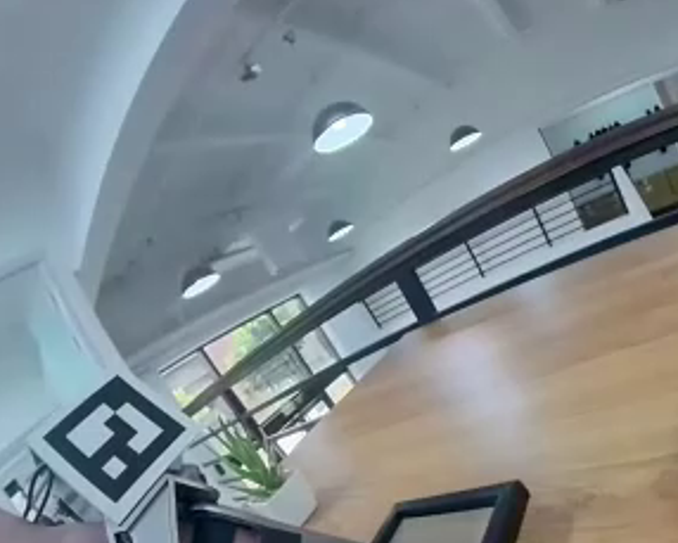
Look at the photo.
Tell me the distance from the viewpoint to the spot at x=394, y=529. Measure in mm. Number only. 196
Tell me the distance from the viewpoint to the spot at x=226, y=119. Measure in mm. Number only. 3967
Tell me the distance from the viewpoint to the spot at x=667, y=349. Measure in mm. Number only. 204
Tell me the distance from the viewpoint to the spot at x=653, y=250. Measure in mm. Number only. 450
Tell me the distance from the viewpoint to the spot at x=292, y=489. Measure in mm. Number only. 331
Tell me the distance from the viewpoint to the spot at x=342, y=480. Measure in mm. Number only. 359
